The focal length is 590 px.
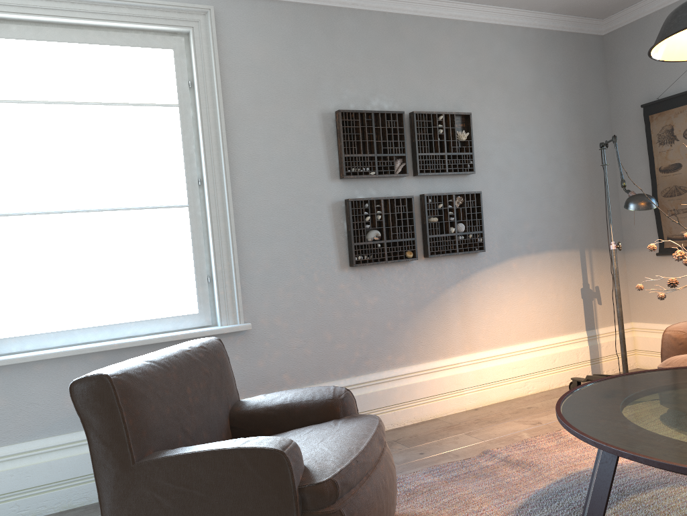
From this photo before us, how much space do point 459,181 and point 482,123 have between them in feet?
1.53

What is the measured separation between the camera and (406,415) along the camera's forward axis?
374 cm

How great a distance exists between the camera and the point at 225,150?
131 inches

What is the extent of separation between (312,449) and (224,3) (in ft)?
8.42

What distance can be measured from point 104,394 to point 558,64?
402cm

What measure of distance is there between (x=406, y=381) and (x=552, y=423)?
89cm

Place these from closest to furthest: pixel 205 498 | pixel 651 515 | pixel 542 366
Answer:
pixel 205 498, pixel 651 515, pixel 542 366

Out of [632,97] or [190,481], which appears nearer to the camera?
[190,481]

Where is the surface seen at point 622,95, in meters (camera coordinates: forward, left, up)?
(4.64, -2.17, 1.24)

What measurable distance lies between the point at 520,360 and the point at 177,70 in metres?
2.92

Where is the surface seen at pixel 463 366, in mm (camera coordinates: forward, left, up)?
(3983, -806, -751)

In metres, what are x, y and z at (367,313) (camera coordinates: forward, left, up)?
(3.71, -0.15, -0.37)

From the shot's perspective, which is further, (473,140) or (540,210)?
(540,210)

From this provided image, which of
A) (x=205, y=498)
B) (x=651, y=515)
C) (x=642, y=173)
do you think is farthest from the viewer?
(x=642, y=173)

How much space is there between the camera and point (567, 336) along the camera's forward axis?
4413 millimetres

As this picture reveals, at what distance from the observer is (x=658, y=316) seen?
452 centimetres

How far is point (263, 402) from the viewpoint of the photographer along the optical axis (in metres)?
2.50

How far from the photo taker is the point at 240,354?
11.0 ft

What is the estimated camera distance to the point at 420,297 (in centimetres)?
388

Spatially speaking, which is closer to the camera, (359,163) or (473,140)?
(359,163)

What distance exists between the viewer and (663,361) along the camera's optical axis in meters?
3.16

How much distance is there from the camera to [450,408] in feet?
12.8

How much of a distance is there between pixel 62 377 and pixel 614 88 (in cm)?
439
